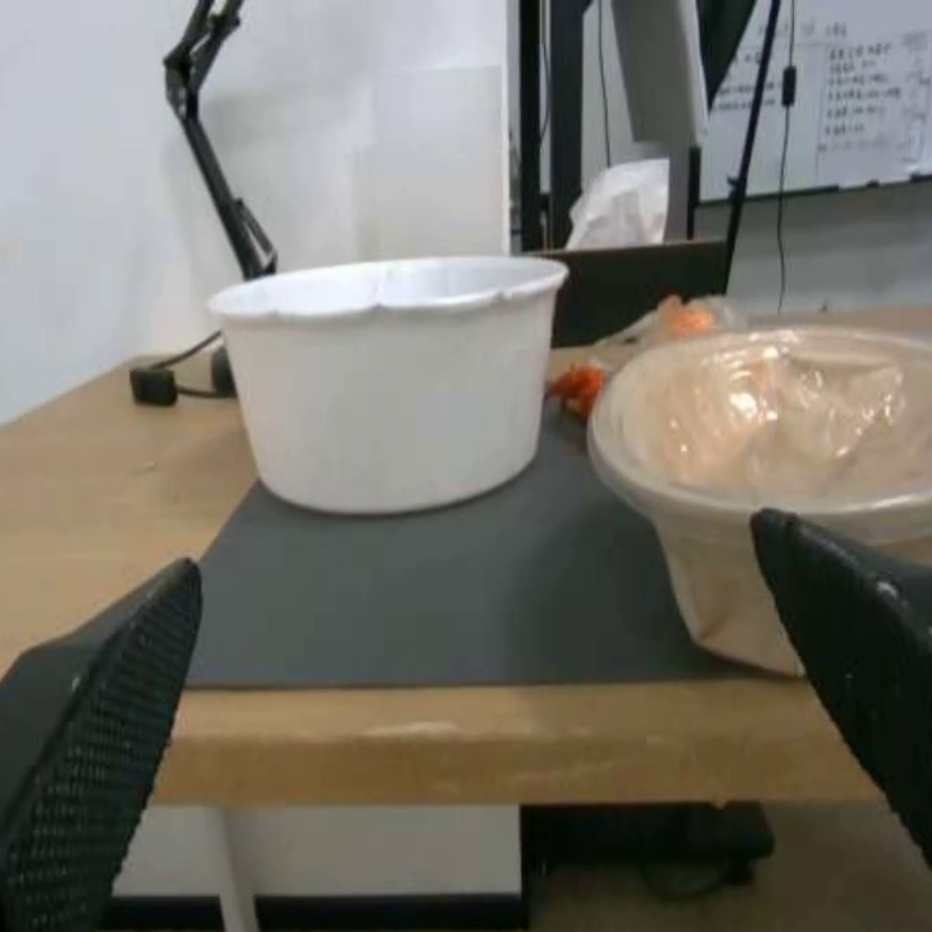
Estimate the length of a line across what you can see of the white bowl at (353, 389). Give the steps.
True size ≈ 18.2 cm
Opposite edges: (241, 398), (545, 375)
Size in the image = sqrt((545 - 241)^2 + (398 - 375)^2) = 305 px
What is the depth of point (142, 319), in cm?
86.8
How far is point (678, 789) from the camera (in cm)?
23.1
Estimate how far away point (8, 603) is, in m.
0.346
